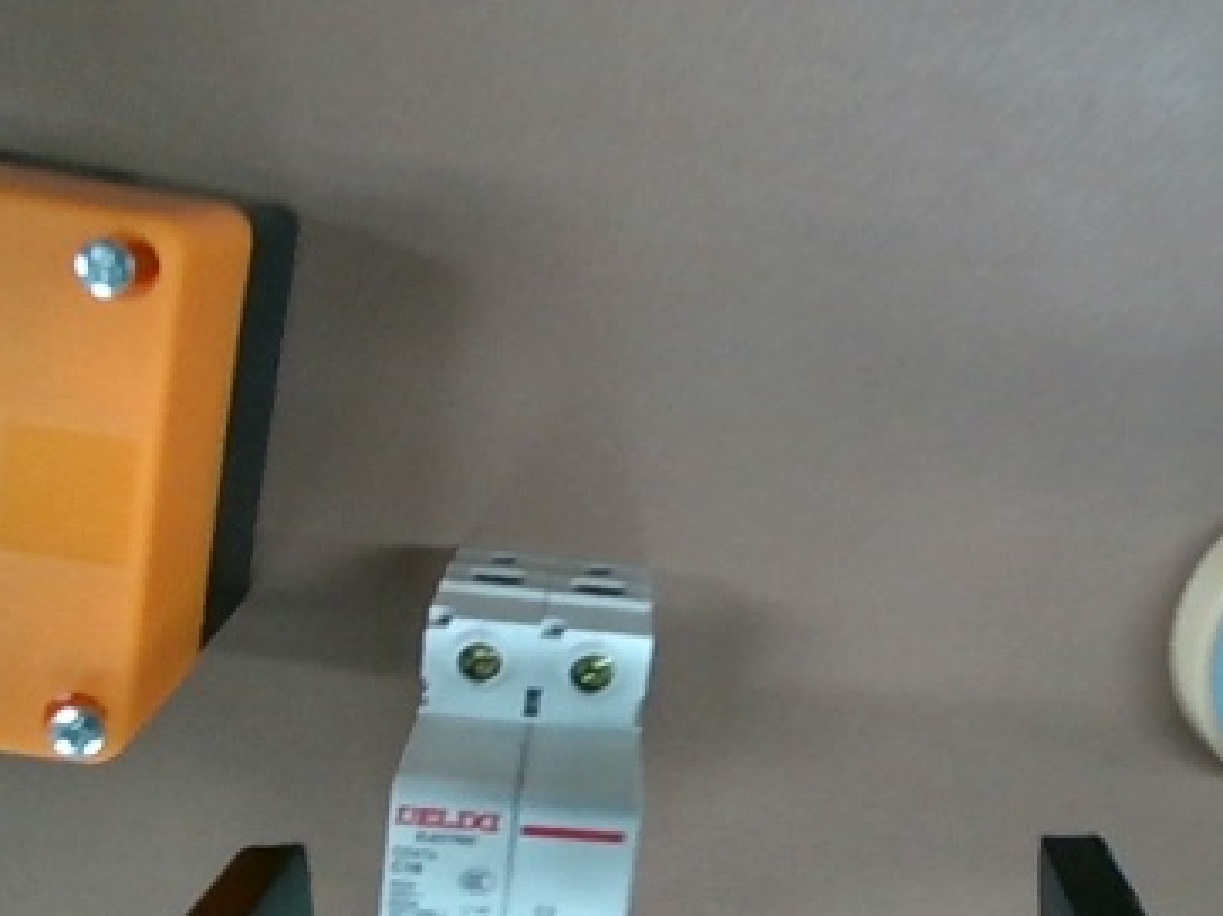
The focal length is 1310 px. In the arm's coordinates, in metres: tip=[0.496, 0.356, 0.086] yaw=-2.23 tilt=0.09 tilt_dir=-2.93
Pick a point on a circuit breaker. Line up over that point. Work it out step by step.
Circuit breaker: at (508, 826)
Going straight down, the gripper lands at: (669, 629)
Offset right in the image ≈ -0.024 m
Offset up in the image ≈ -0.005 m
Image right, in the arm's axes = (cos(yaw), sin(yaw)) = (cos(-2.23), sin(-2.23)) = (-0.612, -0.790)
Image up, in the arm's axes = (-sin(yaw), cos(yaw)) = (0.790, -0.612)
Move = offset right × image right + offset up × image up = -0.024 × (-0.612, -0.790) + (-0.005) × (0.790, -0.612) = (0.011, 0.022) m
New position = tip + move = (0.496, 0.356) + (0.011, 0.022) = (0.507, 0.378) m
Length of the move = √(0.011² + 0.022²) = 0.025 m
Lined up before moving (within 0.02 m)? 0.025 ≥ 0.02, so no
